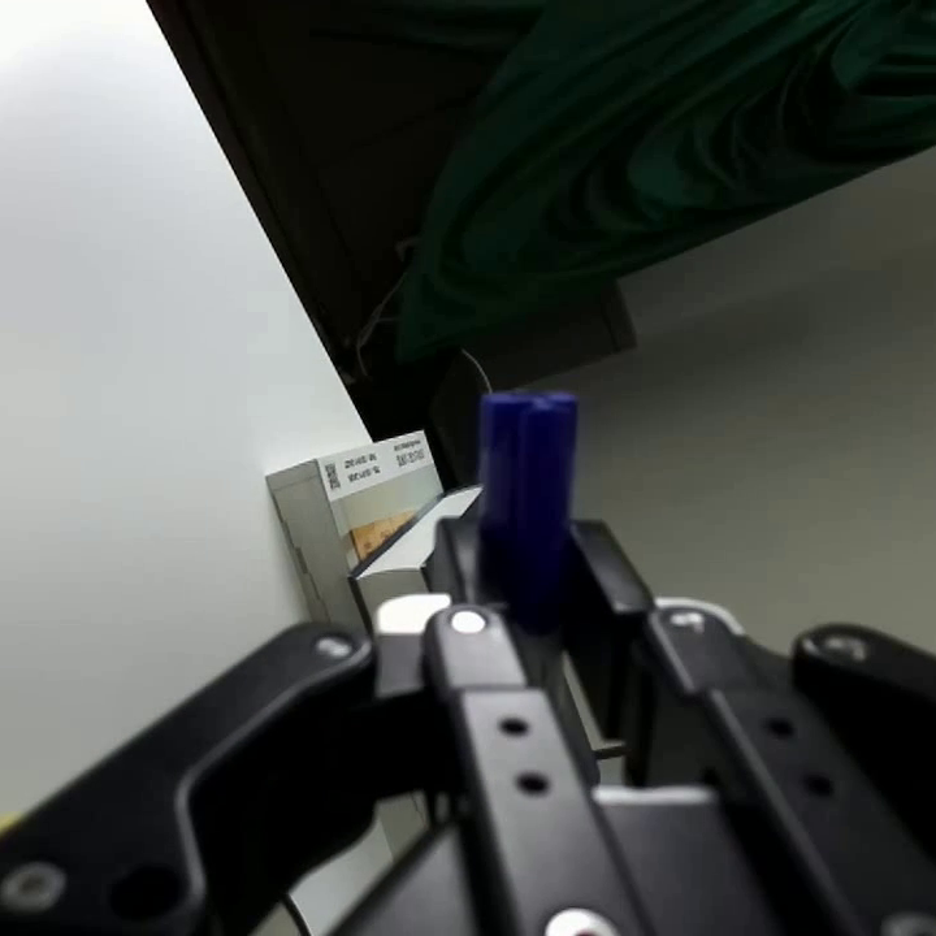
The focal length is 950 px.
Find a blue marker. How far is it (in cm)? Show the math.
Position in the image: (528, 481)
Endpoints: (526, 629), (529, 393)
Apparent size = sqrt((529 - 526)^2 + (629 - 393)^2) = 236 px
Real size ≈ 3.8 cm
Depth = focal length * real size / apparent size = 950 * 3.8 / 236 = 15.3 cm
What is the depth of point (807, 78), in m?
2.009
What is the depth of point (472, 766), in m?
0.092
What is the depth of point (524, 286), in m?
2.241
